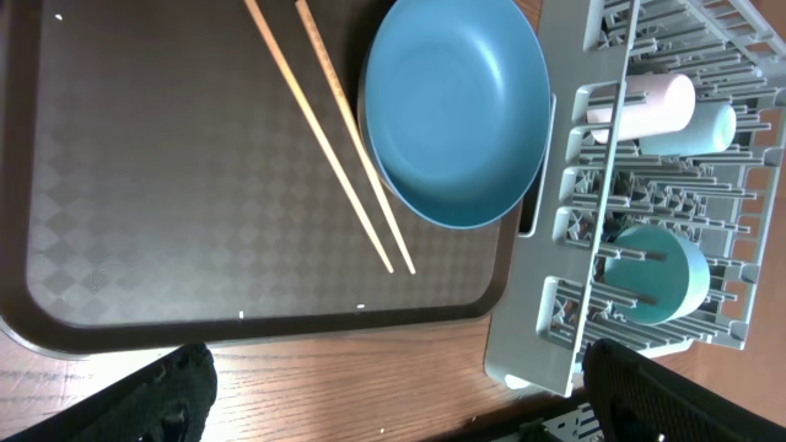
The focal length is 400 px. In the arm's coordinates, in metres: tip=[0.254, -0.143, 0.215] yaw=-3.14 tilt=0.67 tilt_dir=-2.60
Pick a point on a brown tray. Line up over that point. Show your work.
Brown tray: at (181, 225)
Where the gripper would land: (214, 232)
Error right in the picture ≈ -0.021 m
Error up in the picture ≈ 0.007 m
Picture right, in the arm's axes = (cos(yaw), sin(yaw)) = (cos(-3.14), sin(-3.14)) = (-1.000, -0.002)
Picture up, in the arm's axes = (-sin(yaw), cos(yaw)) = (0.002, -1.000)
Move = error right × picture right + error up × picture up = -0.021 × (-1.000, -0.002) + 0.007 × (0.002, -1.000) = (0.021, -0.007) m
Goal = tip + move = (0.254, -0.143) + (0.021, -0.007) = (0.275, -0.150) m
Distance to move = √(0.021² + (-0.007)²) = 0.022 m
Lined up before the move (within 0.02 m)? 0.022 ≥ 0.02, so no
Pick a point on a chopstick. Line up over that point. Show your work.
Chopstick: at (276, 50)
Where the gripper would land: (214, 232)
Error right in the picture ≈ 0.046 m
Error up in the picture ≈ 0.129 m
Picture right, in the arm's axes = (cos(yaw), sin(yaw)) = (cos(-3.14), sin(-3.14)) = (-1.000, -0.002)
Picture up, in the arm's axes = (-sin(yaw), cos(yaw)) = (0.002, -1.000)
Move = error right × picture right + error up × picture up = 0.046 × (-1.000, -0.002) + 0.129 × (0.002, -1.000) = (-0.046, -0.129) m
Goal = tip + move = (0.254, -0.143) + (-0.046, -0.129) = (0.208, -0.272) m
Distance to move = √((-0.046)² + (-0.129)²) = 0.137 m
Lined up before the move (within 0.02 m)? 0.137 ≥ 0.02, so no
